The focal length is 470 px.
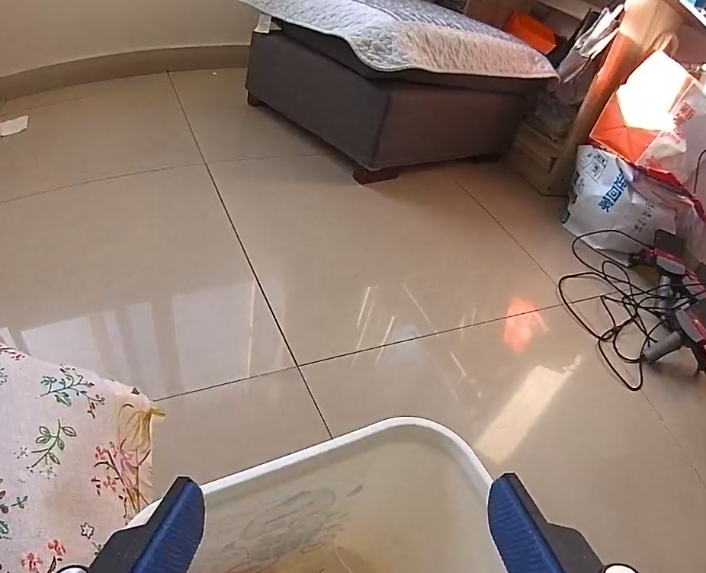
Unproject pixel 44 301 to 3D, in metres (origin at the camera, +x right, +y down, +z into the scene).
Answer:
(-0.482, 0.004, 0.625)

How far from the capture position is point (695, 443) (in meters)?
0.679

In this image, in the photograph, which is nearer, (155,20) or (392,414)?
(392,414)

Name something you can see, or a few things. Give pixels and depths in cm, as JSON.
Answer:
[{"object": "grey ottoman", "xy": [325, 96], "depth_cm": 101.5}, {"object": "white trash bin", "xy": [433, 444], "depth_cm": 28.2}, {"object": "paper scrap", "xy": [2, 128], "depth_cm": 103.4}]

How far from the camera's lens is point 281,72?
1.101 m

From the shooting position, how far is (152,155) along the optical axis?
0.989m

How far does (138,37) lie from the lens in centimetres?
133.4

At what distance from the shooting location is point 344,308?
0.732m

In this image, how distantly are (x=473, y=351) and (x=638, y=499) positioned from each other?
0.360 m

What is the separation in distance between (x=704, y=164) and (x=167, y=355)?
127.1cm

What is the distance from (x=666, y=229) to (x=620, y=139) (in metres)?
0.251

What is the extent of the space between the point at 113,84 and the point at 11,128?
1.269 feet

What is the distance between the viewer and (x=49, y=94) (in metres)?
1.221

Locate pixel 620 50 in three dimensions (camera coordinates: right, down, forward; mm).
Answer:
(654, -622, 933)

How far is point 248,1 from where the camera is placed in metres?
1.088

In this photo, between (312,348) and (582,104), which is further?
(582,104)

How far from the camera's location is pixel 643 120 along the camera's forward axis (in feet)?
3.151

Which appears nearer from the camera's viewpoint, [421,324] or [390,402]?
[390,402]
